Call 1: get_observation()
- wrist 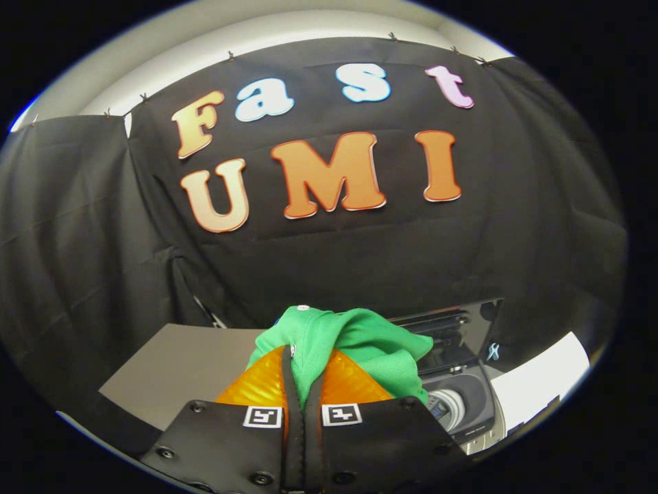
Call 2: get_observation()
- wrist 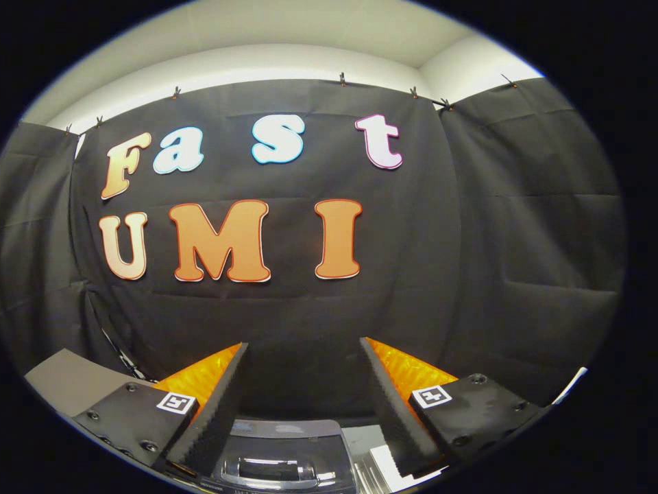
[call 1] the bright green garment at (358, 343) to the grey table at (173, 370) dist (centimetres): 42.6
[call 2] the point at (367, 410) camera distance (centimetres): 94.6
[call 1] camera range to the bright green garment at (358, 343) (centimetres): 12.5
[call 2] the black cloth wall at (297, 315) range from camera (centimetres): 83.0
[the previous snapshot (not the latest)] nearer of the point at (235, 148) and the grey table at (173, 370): grey table at (173, 370)
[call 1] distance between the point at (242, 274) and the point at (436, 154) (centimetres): 105.6
